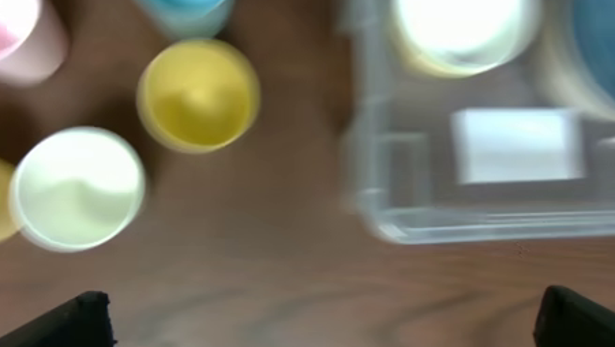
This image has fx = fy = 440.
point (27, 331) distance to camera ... 7.7 cm
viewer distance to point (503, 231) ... 29.1 cm
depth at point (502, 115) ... 42.5 cm
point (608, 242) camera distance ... 43.7 cm
